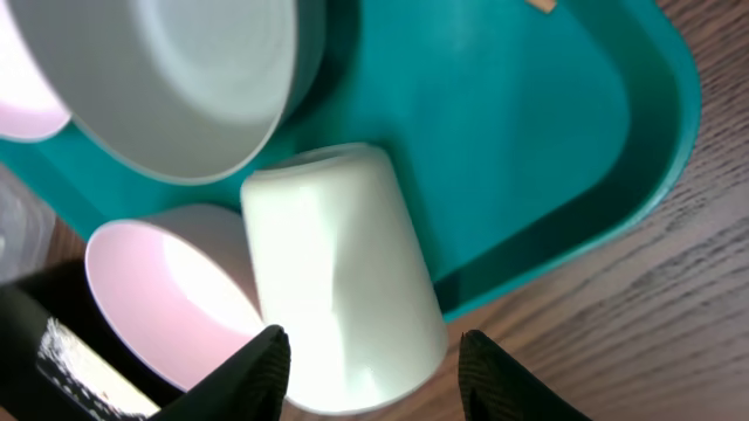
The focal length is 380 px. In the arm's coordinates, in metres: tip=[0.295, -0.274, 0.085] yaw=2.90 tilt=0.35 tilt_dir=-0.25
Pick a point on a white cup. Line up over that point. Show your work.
White cup: pixel (342, 276)
Where the gripper would land: (425, 239)
Gap right in the image ≈ -0.021 m
Gap up in the image ≈ -0.003 m
Image right, in the arm's axes = (cos(yaw), sin(yaw)) = (cos(2.90), sin(2.90)) = (-0.971, 0.239)
Image up, in the arm's axes = (-sin(yaw), cos(yaw)) = (-0.239, -0.971)
Move = gap right * image right + gap up * image up = -0.021 * (-0.971, 0.239) + (-0.003) * (-0.239, -0.971) = (0.021, -0.002) m
Target = tip + move = (0.295, -0.274) + (0.021, -0.002) = (0.316, -0.276) m
Length of the move = sqrt(0.021^2 + (-0.002)^2) = 0.021 m
Already lined up (within 0.02 m)? 0.021 >= 0.02, so no
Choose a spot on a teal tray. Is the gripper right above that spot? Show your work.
Teal tray: pixel (527, 107)
Where the gripper would land: (425, 239)
Gap right in the image ≈ 0.029 m
Gap up in the image ≈ 0.047 m
Image right, in the arm's axes = (cos(yaw), sin(yaw)) = (cos(2.90), sin(2.90)) = (-0.971, 0.239)
Image up, in the arm's axes = (-sin(yaw), cos(yaw)) = (-0.239, -0.971)
Move = gap right * image right + gap up * image up = 0.029 * (-0.971, 0.239) + 0.047 * (-0.239, -0.971) = (-0.039, -0.039) m
Target = tip + move = (0.295, -0.274) + (-0.039, -0.039) = (0.256, -0.313) m
Length of the move = sqrt((-0.039)^2 + (-0.039)^2) = 0.055 m
Lined up (within 0.02 m)? 0.055 >= 0.02, so no
